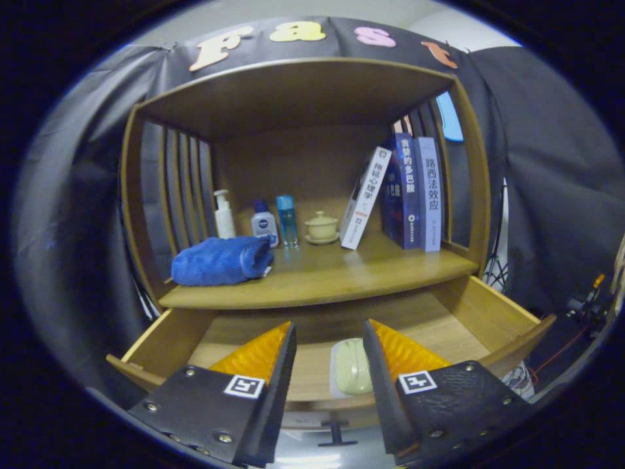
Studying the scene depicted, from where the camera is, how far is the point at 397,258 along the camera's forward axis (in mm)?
357

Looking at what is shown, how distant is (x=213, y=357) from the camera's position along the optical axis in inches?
10.75

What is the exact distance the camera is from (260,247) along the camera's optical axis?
0.37 m

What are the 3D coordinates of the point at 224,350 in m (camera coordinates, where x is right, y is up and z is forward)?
(-0.157, -0.225, 0.295)

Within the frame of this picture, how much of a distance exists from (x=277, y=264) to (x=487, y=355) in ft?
1.34

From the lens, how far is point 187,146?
0.41 meters

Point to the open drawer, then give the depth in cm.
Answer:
(480, 312), 22.8 cm

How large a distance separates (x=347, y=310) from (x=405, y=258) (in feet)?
0.52

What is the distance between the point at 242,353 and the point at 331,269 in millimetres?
262

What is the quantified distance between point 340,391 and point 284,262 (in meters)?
0.28

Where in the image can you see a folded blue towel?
[220, 260]

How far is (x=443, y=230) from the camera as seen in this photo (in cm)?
37.6

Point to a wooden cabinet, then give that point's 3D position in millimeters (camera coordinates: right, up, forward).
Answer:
(305, 91), at (-22, 321, 327)

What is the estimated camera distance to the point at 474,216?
10.73 inches

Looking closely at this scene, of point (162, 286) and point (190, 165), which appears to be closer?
point (162, 286)

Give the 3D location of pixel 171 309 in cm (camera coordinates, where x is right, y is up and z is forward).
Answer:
(-23.7, -13.6, 27.6)

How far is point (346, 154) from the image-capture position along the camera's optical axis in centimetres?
56.6

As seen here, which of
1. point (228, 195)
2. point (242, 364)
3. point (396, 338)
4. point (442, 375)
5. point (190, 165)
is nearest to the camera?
point (442, 375)

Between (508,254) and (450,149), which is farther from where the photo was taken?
(508,254)

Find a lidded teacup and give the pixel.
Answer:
[321, 227]

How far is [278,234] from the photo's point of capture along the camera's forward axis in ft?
1.85
